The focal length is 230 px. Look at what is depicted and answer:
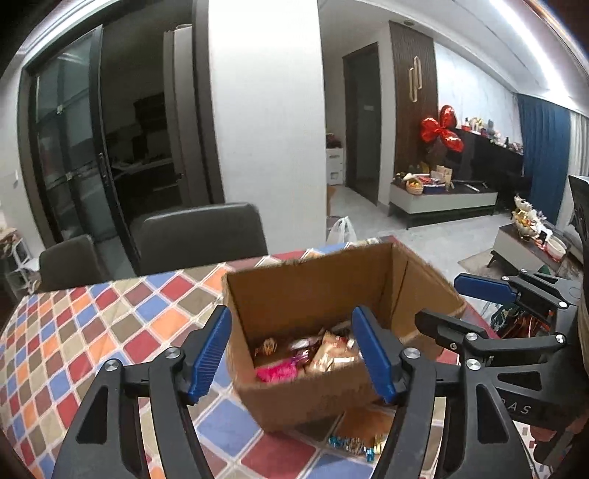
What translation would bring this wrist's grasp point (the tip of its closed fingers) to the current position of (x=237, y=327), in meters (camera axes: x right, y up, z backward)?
(-0.061, -0.051, -0.109)

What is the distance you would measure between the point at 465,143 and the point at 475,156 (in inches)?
13.51

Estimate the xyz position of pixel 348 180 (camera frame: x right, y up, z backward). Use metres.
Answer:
(0.881, 1.099, -3.352)

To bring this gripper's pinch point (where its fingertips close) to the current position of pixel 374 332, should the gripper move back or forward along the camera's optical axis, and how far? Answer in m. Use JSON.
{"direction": "back", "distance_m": 0.037}

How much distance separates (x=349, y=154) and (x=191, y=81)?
8.790 feet

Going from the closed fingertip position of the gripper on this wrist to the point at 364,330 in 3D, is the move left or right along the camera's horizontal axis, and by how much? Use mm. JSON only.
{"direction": "right", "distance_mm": 35}

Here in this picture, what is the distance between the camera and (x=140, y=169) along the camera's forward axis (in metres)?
2.501

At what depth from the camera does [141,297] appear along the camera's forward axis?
427 mm

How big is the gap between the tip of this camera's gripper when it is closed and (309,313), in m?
0.189

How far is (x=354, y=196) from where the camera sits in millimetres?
2971

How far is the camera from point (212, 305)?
0.411 meters

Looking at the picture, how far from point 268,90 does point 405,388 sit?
4.090ft

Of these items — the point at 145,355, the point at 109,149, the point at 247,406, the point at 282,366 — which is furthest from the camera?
the point at 109,149

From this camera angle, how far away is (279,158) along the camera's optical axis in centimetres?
115.8

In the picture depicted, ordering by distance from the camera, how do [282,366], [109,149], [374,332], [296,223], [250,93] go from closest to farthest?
1. [374,332]
2. [282,366]
3. [250,93]
4. [296,223]
5. [109,149]

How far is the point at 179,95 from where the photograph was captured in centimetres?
98.1

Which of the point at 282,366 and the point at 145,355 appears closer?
the point at 282,366

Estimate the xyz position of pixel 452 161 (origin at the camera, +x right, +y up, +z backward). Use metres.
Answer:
(1.956, 1.083, -2.085)

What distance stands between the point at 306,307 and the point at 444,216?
8.536 ft

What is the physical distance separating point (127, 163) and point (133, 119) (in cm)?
66.5

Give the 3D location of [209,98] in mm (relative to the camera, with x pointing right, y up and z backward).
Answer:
(-410, 759, -891)

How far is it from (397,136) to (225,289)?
2.411 metres

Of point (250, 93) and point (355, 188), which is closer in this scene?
point (250, 93)

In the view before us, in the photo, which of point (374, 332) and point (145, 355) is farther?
point (145, 355)

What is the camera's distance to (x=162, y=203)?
2812 millimetres

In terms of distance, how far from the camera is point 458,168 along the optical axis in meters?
2.161

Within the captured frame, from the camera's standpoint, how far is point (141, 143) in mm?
2495
